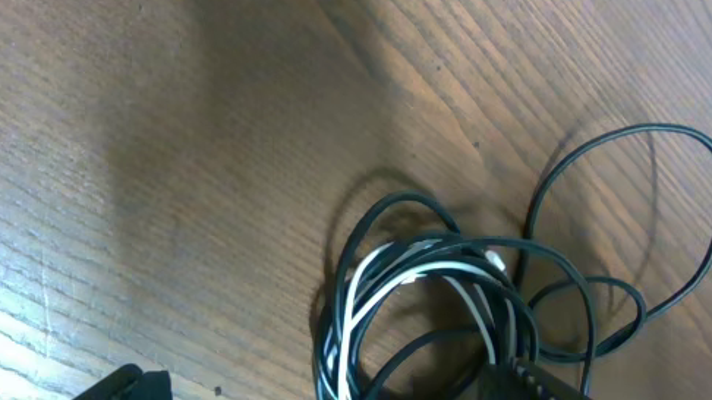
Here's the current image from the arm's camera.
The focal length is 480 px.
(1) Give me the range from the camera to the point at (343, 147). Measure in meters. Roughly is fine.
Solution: Approximately 0.22 m.
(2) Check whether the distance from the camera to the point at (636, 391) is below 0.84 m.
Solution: Yes
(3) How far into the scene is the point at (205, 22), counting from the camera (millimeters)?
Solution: Around 190 mm.
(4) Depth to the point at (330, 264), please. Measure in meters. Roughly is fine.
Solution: About 0.22 m from the camera.
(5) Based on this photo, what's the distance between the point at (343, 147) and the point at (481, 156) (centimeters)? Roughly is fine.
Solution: 8 cm
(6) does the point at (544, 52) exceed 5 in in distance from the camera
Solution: Yes
